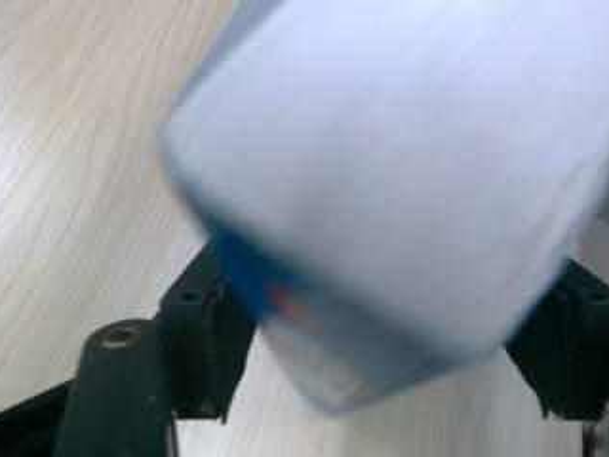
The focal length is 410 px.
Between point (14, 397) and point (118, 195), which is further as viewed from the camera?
point (118, 195)

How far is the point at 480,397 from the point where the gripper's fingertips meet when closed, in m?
0.191

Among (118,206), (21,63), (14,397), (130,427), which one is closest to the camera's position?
(130,427)

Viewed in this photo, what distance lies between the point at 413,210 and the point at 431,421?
0.714ft

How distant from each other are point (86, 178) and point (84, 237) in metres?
0.048

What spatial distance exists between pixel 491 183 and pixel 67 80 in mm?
382

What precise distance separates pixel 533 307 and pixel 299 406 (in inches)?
7.89

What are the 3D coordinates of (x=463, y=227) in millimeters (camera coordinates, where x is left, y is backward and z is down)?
(-27, -68, 0)

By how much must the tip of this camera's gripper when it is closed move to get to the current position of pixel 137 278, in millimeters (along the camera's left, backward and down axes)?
(127, -167, 26)

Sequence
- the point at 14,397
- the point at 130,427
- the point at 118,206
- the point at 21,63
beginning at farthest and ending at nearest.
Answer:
the point at 21,63, the point at 118,206, the point at 14,397, the point at 130,427

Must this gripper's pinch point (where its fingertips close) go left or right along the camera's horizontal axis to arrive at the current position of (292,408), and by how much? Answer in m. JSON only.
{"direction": "left", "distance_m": 0.024}

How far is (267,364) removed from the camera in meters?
0.256

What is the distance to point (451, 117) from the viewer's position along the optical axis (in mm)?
68

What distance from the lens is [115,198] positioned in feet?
1.003

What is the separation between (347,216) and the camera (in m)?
0.073

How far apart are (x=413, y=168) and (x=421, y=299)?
0.074ft

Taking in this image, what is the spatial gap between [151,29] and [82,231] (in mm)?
202

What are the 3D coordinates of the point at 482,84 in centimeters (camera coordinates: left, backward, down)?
(-3.0, -6.8, -2.4)

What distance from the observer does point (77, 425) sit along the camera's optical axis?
0.164 ft

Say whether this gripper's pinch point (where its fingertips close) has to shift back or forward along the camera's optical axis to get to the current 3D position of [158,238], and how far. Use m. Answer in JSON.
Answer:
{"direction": "forward", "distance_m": 0.180}

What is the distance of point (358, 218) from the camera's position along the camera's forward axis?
72 mm

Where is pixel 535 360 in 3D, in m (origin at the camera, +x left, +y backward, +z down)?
(-0.044, -0.075, 0.025)

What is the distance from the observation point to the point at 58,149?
0.323m

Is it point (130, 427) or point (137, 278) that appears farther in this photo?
point (137, 278)

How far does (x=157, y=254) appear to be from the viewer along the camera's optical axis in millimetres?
288

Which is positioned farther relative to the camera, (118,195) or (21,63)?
(21,63)

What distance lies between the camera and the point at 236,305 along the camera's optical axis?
0.274 feet
